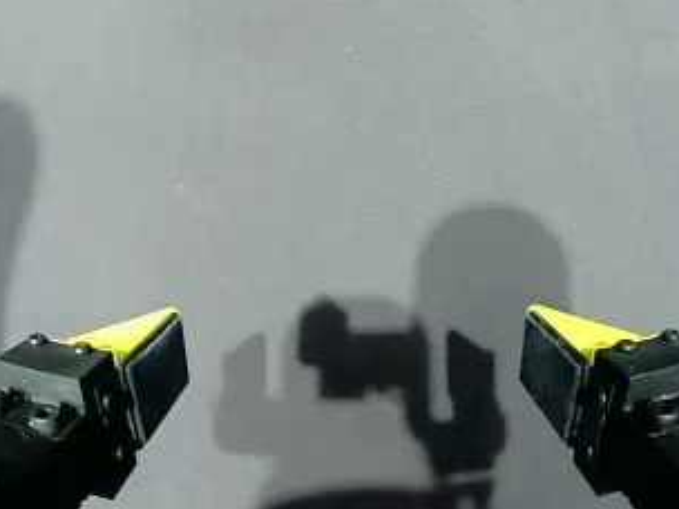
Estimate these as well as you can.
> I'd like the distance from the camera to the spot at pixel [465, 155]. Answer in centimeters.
About 22.5 centimeters from the camera.
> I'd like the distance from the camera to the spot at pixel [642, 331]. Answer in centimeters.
About 20.2 centimeters from the camera.
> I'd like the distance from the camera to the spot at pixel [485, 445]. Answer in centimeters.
About 20.7 centimeters from the camera.
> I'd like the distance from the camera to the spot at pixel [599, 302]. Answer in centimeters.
About 20.7 centimeters from the camera.
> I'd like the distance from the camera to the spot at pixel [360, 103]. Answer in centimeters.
About 23.5 centimeters from the camera.
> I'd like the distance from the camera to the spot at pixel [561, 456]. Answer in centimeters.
About 20.0 centimeters from the camera.
